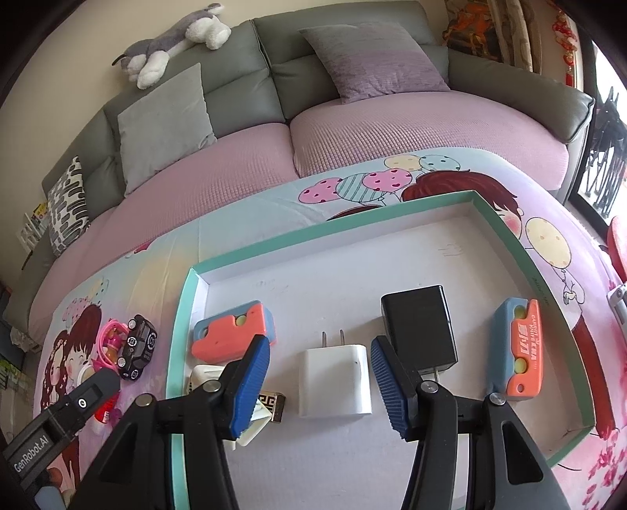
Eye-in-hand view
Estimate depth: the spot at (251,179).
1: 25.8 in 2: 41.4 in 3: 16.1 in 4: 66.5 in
3

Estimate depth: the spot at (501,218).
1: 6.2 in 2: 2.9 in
1

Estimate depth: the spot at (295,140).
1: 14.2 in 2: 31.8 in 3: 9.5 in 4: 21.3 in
4

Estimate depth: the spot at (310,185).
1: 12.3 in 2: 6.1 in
1

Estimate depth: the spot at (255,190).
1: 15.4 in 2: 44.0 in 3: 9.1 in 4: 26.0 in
1

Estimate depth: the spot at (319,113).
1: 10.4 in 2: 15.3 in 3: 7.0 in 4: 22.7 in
4

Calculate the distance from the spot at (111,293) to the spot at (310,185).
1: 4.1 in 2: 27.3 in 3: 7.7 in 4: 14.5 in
4

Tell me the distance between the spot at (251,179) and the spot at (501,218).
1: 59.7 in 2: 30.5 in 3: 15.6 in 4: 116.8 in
3

